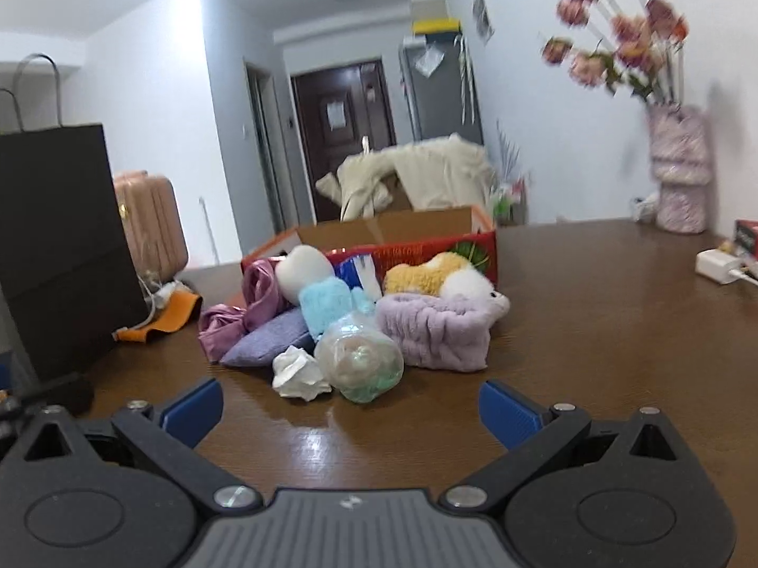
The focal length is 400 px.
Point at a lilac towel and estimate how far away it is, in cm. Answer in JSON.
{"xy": [435, 333], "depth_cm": 29.0}
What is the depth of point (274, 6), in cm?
320.7
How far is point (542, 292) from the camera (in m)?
0.42
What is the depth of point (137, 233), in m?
0.65
